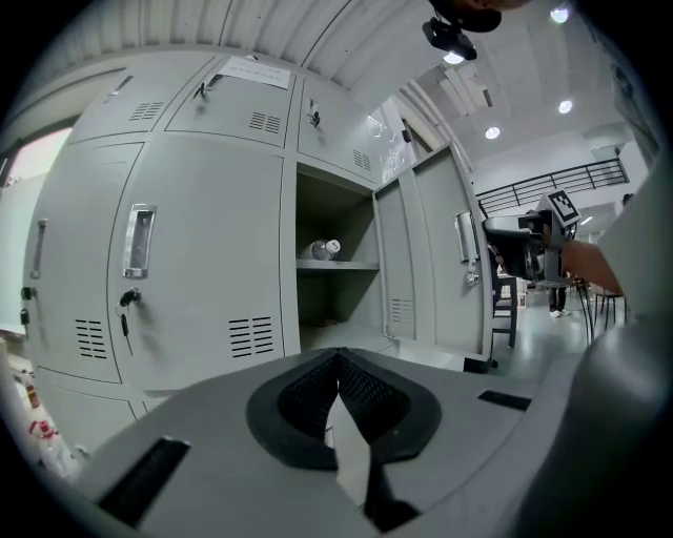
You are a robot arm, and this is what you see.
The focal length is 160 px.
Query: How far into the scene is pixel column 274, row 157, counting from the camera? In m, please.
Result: 0.278m
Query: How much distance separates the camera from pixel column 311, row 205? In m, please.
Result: 0.526m
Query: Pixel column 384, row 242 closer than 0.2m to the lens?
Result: No
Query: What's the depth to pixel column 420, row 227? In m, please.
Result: 0.371m
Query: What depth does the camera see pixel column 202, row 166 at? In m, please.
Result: 0.198m
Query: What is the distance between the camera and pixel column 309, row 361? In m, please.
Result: 0.086m
